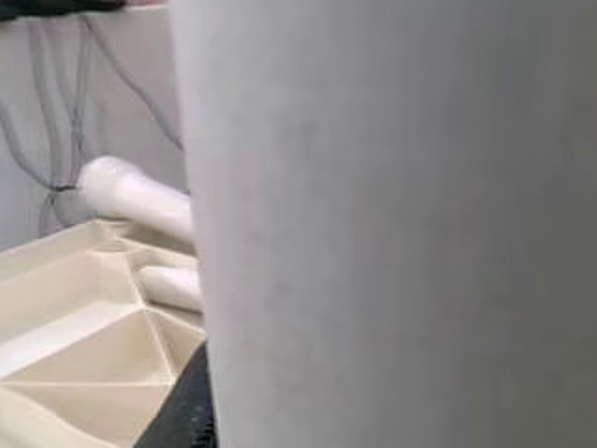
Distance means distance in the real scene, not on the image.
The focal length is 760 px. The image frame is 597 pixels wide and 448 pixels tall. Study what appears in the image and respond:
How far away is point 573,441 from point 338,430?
16 mm

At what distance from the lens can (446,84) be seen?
4.3 cm

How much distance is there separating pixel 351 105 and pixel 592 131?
0.047 ft

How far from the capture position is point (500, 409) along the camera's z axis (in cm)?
5.0

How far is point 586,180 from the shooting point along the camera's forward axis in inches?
1.75

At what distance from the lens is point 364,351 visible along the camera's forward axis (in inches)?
2.01

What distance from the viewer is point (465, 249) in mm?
47

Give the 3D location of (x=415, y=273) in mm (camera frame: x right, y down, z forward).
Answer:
(7, 3, 48)

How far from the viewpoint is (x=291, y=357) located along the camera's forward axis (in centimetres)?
5.4

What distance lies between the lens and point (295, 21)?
0.046 meters

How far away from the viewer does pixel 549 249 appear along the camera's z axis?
46 millimetres

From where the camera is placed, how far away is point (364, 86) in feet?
0.147

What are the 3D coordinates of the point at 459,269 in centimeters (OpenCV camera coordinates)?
(1.0, 0.3, 4.7)

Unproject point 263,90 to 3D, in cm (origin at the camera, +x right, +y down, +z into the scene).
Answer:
(-0.2, -0.8, 4.9)
